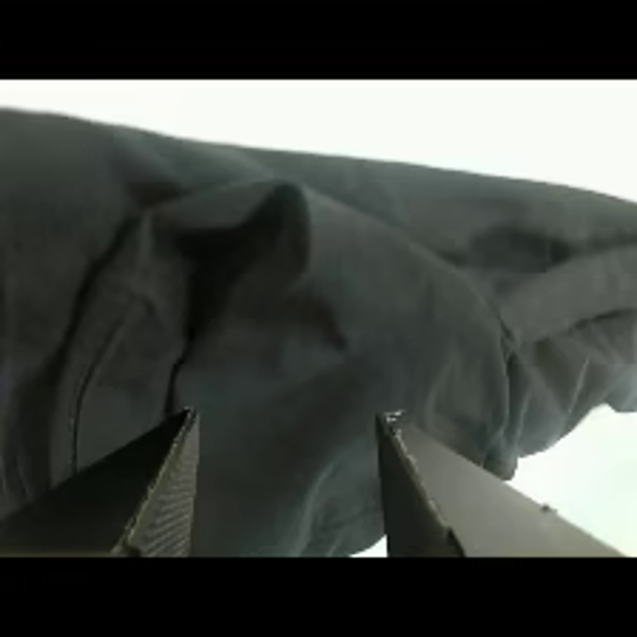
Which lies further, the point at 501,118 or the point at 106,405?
the point at 501,118

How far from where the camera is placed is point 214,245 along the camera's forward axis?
23.7cm

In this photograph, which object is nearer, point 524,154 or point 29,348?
point 29,348

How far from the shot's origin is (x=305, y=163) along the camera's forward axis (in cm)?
25.4

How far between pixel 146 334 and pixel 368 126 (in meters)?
0.124

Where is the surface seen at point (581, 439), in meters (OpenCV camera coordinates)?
(0.203, 0.078, 0.487)

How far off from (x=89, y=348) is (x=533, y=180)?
261 millimetres

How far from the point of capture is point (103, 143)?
0.199m

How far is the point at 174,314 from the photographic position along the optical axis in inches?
8.94

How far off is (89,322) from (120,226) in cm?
3.1

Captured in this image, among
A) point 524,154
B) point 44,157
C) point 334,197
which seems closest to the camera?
point 44,157

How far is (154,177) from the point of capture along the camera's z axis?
0.698 ft

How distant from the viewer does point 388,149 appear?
0.929ft

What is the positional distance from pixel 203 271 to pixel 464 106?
0.159m

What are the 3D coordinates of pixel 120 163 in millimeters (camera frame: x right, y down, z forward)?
(-53, -50, 204)

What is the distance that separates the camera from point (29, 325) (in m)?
0.195

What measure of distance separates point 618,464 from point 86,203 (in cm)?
49.1

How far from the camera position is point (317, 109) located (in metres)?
0.251

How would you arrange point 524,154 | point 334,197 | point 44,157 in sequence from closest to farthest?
point 44,157 < point 334,197 < point 524,154

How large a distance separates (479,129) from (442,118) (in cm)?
3.1

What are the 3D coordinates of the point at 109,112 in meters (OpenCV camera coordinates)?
(-0.054, -0.063, 0.196)

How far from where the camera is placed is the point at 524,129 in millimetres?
355

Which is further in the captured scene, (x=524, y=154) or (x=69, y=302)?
(x=524, y=154)
